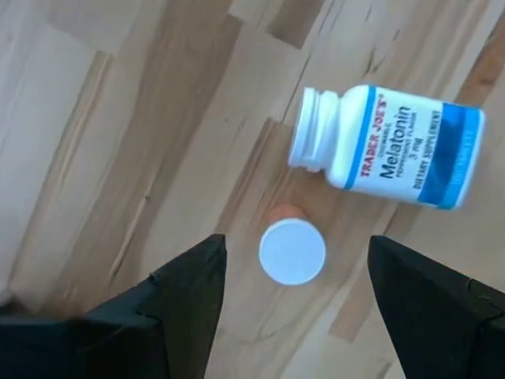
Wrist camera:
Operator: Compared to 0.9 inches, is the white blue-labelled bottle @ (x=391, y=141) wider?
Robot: yes
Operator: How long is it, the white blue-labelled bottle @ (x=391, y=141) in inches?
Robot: 3.2
